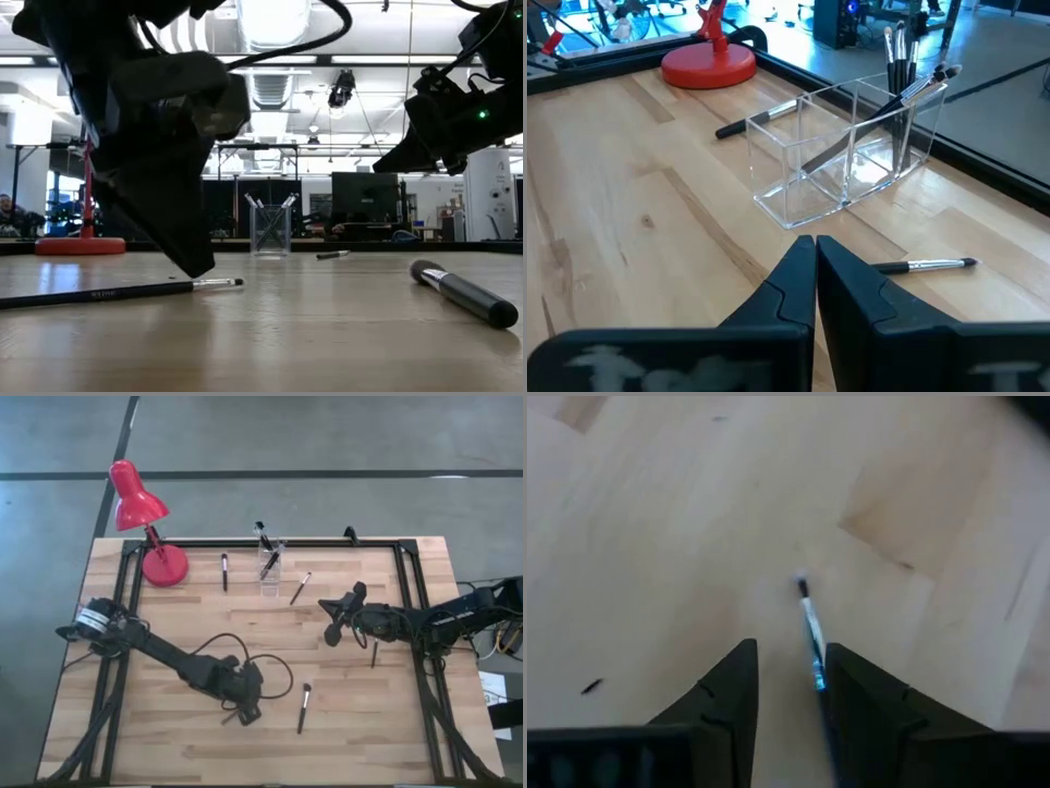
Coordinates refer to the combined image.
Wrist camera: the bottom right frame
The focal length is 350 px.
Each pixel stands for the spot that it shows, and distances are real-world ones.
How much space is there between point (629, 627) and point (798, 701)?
61 millimetres

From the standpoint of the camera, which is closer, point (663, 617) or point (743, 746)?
point (743, 746)

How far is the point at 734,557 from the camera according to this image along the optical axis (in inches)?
4.62

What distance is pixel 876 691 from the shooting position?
7.4 cm

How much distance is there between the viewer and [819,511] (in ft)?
0.415

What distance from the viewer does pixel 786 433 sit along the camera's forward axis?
0.412 feet

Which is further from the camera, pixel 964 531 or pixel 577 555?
pixel 964 531

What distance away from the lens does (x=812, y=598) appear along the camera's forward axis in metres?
0.123

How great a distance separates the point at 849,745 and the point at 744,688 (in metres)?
0.031

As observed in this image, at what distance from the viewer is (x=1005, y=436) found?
5.90 inches

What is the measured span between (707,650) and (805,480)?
0.068 meters

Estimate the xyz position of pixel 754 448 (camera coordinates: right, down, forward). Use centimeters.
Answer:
(-1.2, -5.0, 12.2)

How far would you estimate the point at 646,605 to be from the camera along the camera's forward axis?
109 millimetres

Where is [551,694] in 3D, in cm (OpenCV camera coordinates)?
(-7.1, 3.1, 10.0)

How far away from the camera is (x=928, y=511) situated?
13.8 cm

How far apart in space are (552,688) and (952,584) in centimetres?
14.2

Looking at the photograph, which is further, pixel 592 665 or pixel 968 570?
pixel 968 570
